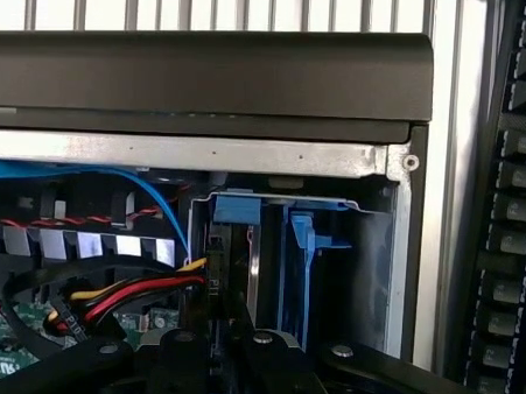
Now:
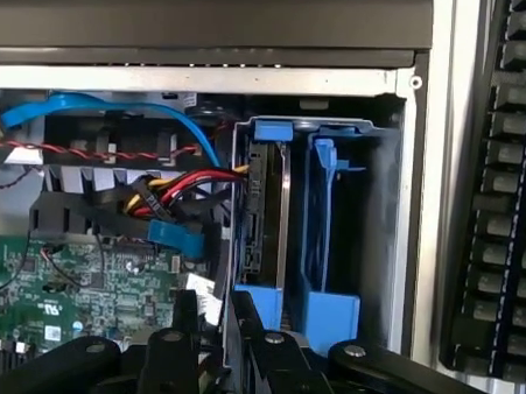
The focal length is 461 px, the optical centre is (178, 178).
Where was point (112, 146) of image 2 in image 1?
[61, 203]
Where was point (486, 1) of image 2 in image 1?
[492, 33]
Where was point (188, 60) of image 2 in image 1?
[135, 127]
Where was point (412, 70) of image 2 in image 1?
[406, 147]
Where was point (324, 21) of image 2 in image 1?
[298, 83]
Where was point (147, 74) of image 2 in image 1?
[86, 142]
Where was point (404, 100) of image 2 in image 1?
[396, 183]
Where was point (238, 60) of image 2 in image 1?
[194, 128]
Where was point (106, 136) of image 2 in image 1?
[52, 194]
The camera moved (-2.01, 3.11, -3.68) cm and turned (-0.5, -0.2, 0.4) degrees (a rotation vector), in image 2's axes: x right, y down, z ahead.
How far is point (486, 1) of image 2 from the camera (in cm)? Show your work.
In image 1: (492, 33)
Lens distortion: too large to triangulate
Depth ≈ 33.3 cm
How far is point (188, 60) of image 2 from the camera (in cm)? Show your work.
In image 1: (135, 127)
Lens distortion: small
With the camera's turn undone = (135, 127) rotated by (0.5, 0.2, -0.4) degrees = (136, 123)
Shift in y = 123 - 60 = 63 px
Pixels from centre = 123 - 178 = -55 px
Depth = (focal length * move down - pixels from centre * move ahead) / shift = (461 * 3.11 - (-55) * (-3.68)) / 63 = (1433.71 - 202.4) / 63 = 1231.31 / 63 = 19.5 cm
